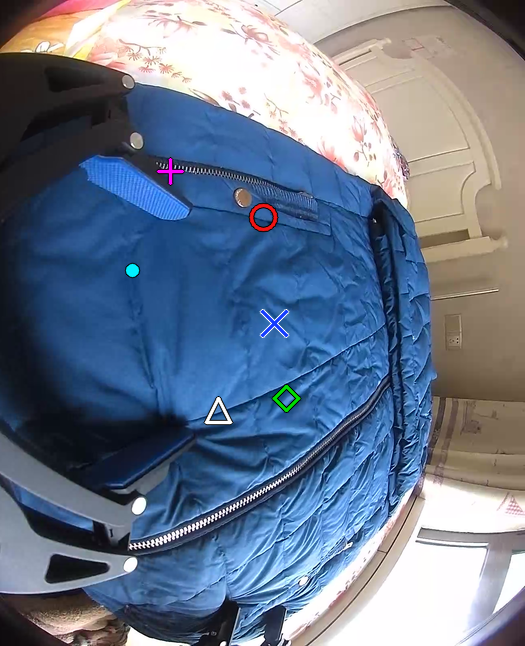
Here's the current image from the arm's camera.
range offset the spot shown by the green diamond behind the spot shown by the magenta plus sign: 3.4 centimetres
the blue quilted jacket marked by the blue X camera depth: 13.6 centimetres
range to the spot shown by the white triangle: 10.6 centimetres
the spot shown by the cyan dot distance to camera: 8.8 centimetres
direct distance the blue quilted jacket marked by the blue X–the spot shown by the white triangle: 5.5 centimetres
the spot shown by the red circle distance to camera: 14.3 centimetres
